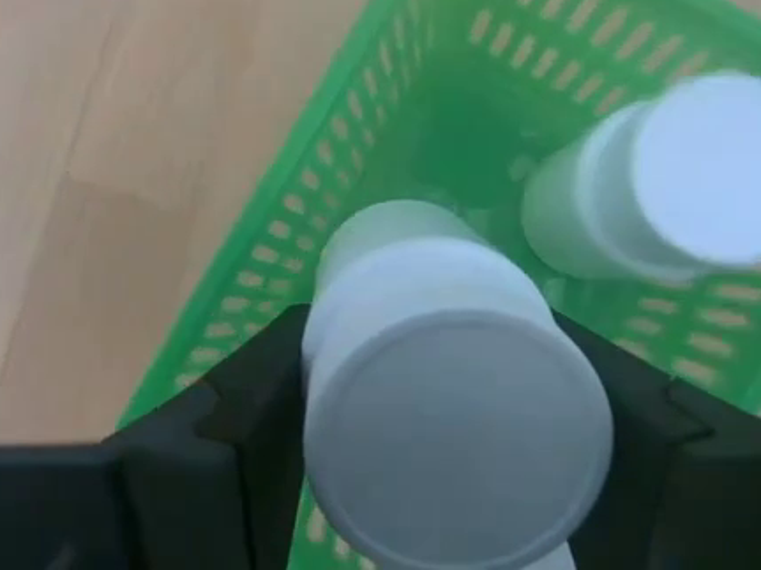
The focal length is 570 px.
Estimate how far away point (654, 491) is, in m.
0.063
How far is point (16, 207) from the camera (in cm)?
18.8
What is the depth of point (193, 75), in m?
0.189
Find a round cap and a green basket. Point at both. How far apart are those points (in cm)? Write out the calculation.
Round cap: at (458, 435), depth: about 6.9 cm
Green basket: at (525, 30), depth: about 15.3 cm
Offset across the image: about 8.8 cm
Depth offset = 15.3 - 6.9 = 8.4 cm
Distance = sqrt(offset across the image^2 + depth offset^2) = sqrt(8.8^2 + 8.4^2) = 12.2 cm
